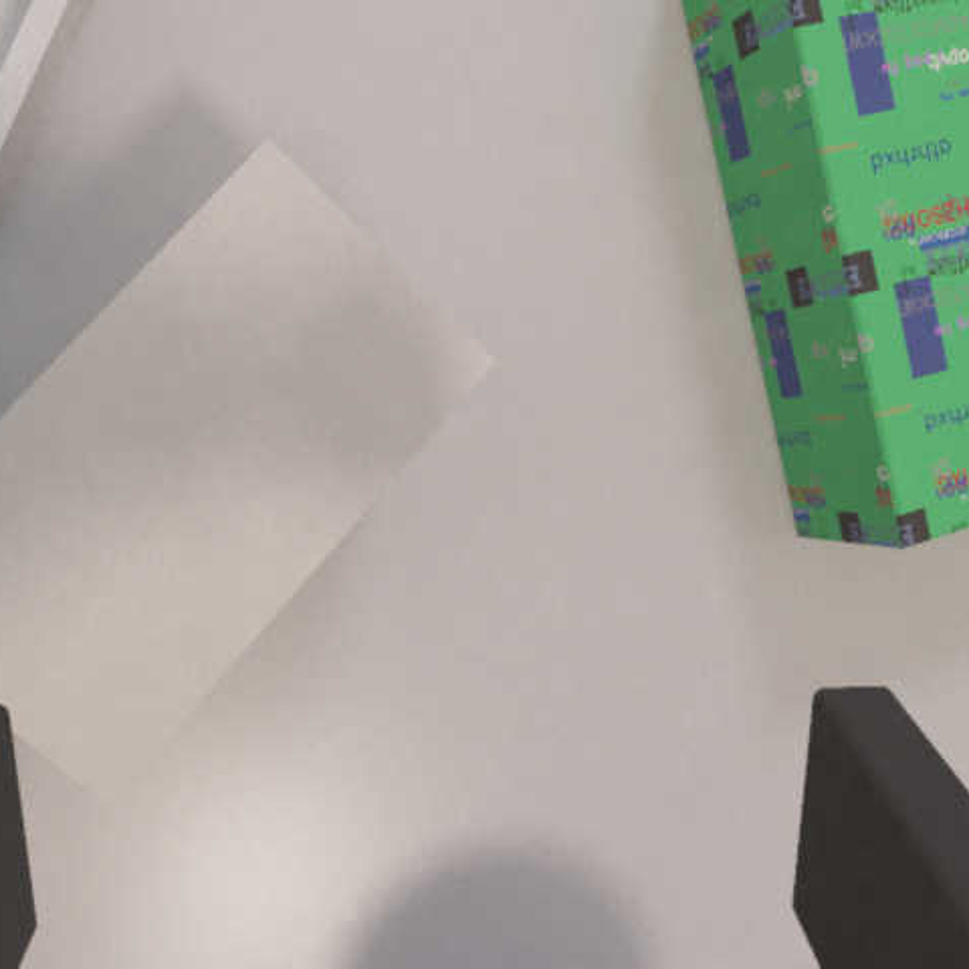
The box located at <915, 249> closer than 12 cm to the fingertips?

no

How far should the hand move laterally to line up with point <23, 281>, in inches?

About 3.0 in to the left.

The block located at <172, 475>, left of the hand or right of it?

It's left for the block located at <172, 475>.

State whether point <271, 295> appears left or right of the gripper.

That's left.

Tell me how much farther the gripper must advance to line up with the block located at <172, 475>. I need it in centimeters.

About 8.4 cm.

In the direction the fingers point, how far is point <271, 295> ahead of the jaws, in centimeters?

About 9.6 cm.

